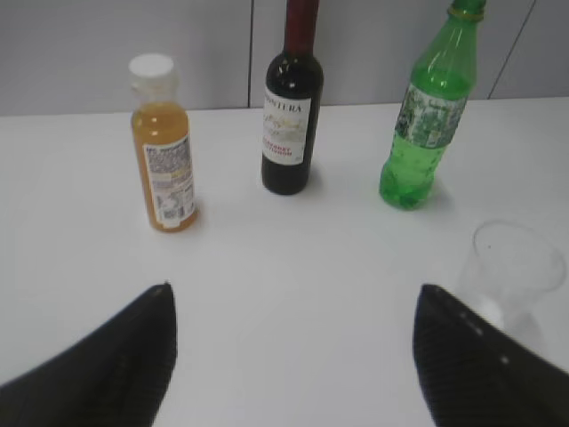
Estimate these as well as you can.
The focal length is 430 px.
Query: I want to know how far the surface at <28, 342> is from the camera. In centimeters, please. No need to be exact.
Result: 38 centimeters
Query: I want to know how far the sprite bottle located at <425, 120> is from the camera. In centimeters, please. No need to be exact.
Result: 43 centimeters
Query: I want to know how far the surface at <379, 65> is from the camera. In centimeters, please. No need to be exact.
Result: 64 centimeters
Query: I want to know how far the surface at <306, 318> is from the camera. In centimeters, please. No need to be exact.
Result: 41 centimeters
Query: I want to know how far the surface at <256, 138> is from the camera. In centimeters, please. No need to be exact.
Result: 61 centimeters
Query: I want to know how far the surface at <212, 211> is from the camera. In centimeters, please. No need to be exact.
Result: 50 centimeters
